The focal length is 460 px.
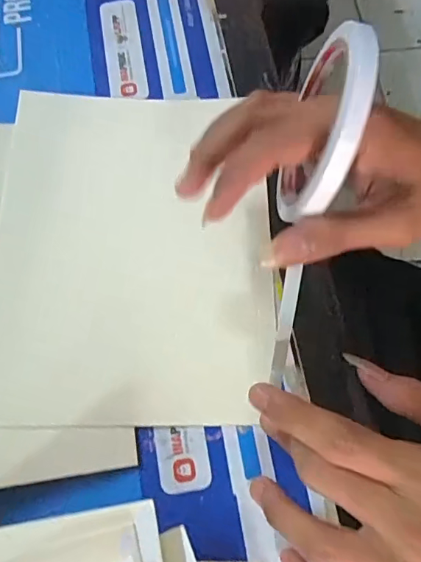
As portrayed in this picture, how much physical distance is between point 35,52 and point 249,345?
0.859ft

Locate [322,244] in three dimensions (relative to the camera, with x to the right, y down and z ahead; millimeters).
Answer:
(51, -17, 217)

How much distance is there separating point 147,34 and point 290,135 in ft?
0.627

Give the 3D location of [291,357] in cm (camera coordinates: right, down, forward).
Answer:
(4.5, 4.2, 26.6)

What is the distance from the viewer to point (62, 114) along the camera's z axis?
29.9 centimetres

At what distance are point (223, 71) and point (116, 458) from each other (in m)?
0.260

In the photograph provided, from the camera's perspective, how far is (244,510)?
24.4 centimetres

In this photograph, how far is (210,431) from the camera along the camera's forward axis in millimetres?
255

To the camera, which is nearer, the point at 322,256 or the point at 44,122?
the point at 322,256

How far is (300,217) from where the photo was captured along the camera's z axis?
21.7 centimetres

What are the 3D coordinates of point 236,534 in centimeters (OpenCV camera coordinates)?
(1.3, 12.7, 24.3)

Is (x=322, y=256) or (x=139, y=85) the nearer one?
(x=322, y=256)

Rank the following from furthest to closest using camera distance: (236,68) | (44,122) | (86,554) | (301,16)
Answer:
1. (301,16)
2. (236,68)
3. (44,122)
4. (86,554)

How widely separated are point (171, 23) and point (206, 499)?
318 millimetres

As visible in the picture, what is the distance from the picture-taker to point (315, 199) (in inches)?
8.31

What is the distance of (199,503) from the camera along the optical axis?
24.4cm

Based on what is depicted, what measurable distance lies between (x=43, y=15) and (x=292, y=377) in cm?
31.6

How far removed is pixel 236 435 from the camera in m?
0.256

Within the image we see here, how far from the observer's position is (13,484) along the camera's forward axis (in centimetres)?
23.1

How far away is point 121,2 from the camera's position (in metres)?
0.340

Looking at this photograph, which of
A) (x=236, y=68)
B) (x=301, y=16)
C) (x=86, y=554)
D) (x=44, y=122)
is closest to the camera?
(x=86, y=554)
